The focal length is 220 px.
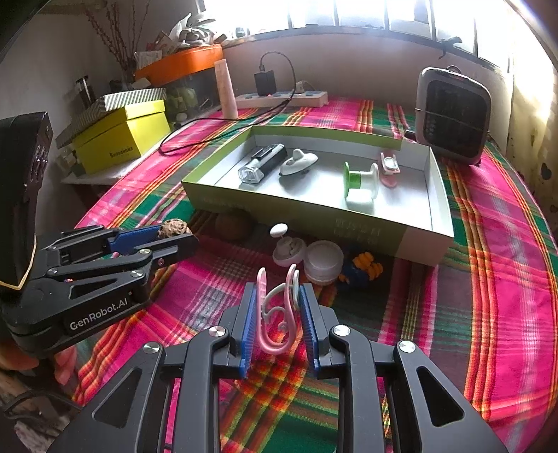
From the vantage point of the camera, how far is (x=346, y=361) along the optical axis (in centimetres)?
6.1

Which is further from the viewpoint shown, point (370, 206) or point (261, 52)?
point (261, 52)

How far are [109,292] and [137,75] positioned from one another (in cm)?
75.0

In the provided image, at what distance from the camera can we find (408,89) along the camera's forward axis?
42.6 centimetres

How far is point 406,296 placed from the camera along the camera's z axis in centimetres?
12.7

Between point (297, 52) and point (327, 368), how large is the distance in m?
0.692

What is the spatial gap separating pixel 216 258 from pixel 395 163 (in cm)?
19.8

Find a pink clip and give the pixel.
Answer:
(275, 321)

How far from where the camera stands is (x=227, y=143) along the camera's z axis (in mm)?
250

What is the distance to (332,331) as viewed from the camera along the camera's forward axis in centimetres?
7.6

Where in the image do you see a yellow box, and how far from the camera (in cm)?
(122, 136), 36.2 cm

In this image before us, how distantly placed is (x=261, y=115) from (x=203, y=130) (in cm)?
12.9

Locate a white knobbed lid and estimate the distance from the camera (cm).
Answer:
(298,160), 21.8 cm

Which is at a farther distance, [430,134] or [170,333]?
[430,134]

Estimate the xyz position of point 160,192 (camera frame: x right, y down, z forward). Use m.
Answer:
(-0.165, -0.049, 0.269)

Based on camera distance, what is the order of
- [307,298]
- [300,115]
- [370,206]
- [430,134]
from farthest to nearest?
[300,115]
[430,134]
[370,206]
[307,298]

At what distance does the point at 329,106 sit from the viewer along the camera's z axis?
43.0cm

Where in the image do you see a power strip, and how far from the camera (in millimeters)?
(281, 98), 452 millimeters

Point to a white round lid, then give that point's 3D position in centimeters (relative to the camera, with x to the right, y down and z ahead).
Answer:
(324, 261), at (2.9, 2.3, 13.8)

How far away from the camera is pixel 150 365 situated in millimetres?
53

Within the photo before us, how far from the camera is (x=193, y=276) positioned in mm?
164

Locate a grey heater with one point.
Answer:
[453,114]

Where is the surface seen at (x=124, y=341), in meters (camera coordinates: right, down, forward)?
(-0.124, 0.091, 0.124)
